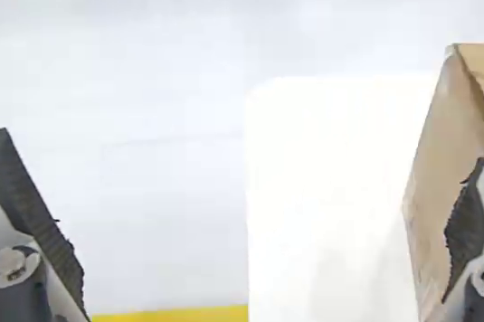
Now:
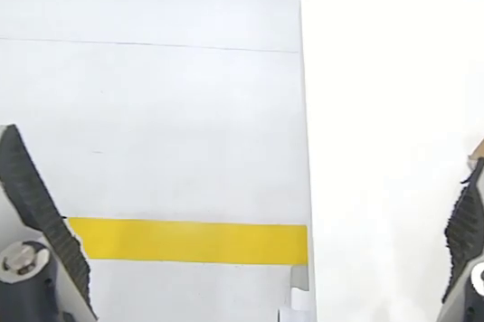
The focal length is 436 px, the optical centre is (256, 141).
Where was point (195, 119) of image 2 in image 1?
[198, 207]
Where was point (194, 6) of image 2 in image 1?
[190, 101]
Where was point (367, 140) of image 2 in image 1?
[301, 219]
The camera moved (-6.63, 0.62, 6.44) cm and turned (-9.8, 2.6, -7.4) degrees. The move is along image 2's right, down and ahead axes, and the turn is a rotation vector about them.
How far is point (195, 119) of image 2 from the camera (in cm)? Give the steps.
Same point in image 1: (198, 207)
Lens distortion: small
Without the rotation = (198, 207) rotated by (9.8, -2.6, 7.4) degrees = (175, 123)
Parallax in x = 175 - 195 = -20 px
Pixels from centre = 175 - 256 = -81 px
Depth = (focal length * move right - pixels from centre * move ahead) / parallax = (436 * (-6.63) - (-81) * 6.44) / (-20) = (-2890.68 - (-521.64)) / (-20) = -2369.04 / (-20) = 118.5 cm
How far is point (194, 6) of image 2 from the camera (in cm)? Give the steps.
Same point in image 1: (190, 101)
Lens distortion: small
Without the rotation = (190, 101) rotated by (9.8, -2.6, 7.4) degrees = (178, 13)
Parallax in x = 178 - 194 = -16 px
Pixels from centre = 178 - 256 = -78 px
Depth = (focal length * move right - pixels from centre * move ahead) / parallax = (436 * (-6.63) - (-78) * 6.44) / (-16) = (-2890.68 - (-502.32)) / (-16) = -2388.36 / (-16) = 149.3 cm
